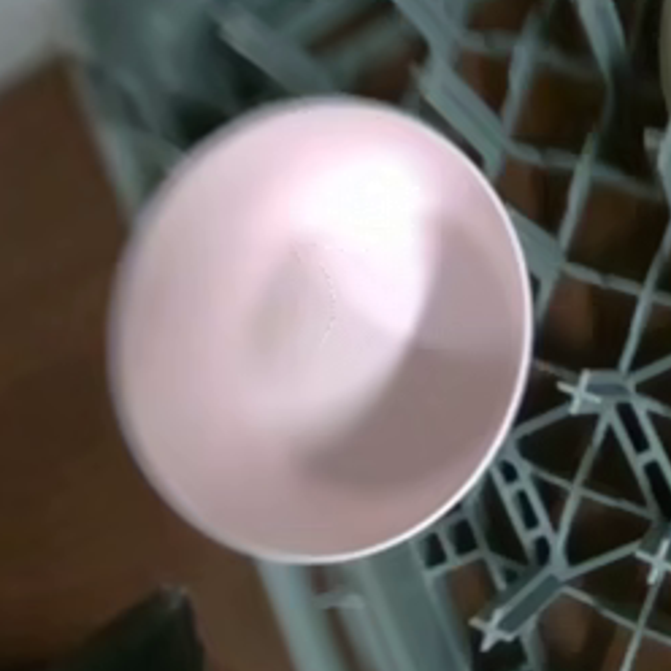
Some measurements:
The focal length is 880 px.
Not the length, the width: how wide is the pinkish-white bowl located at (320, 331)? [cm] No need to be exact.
12
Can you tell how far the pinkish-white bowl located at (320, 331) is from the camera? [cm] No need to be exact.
26
